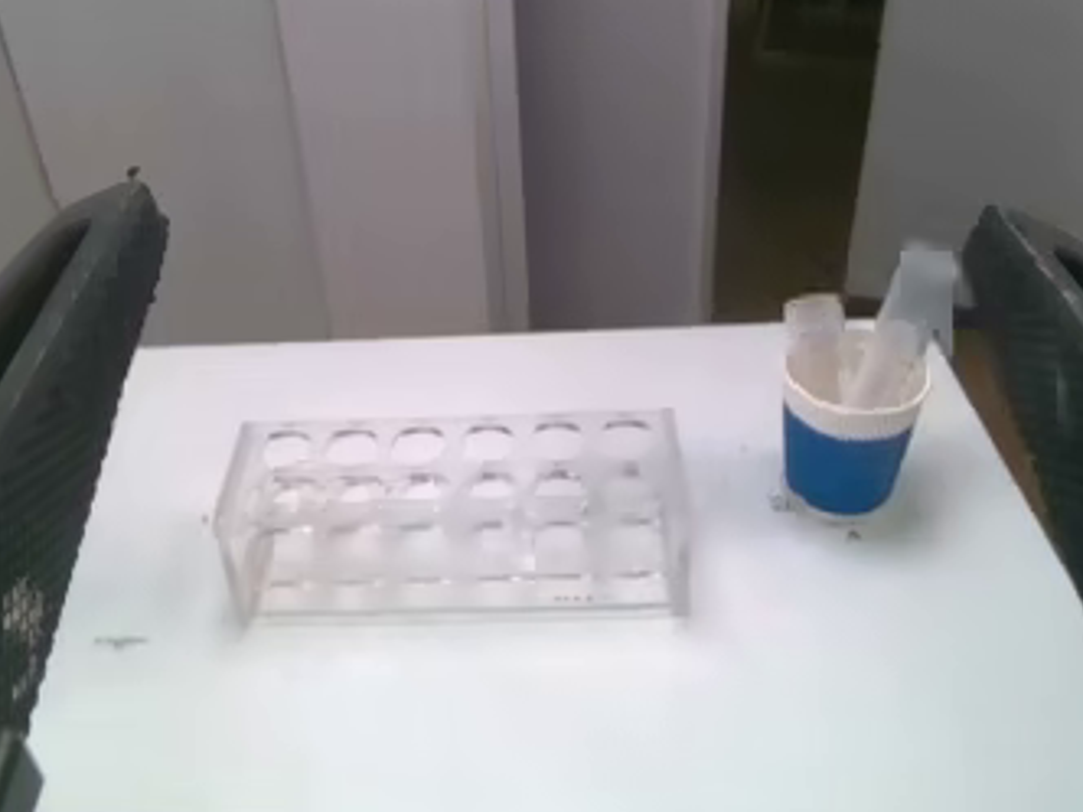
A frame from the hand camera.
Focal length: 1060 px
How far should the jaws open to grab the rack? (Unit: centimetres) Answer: Close to 10 centimeters.
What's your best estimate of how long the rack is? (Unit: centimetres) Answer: Looks like 23 centimeters.
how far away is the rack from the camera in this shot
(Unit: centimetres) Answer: Approximately 54 centimeters.
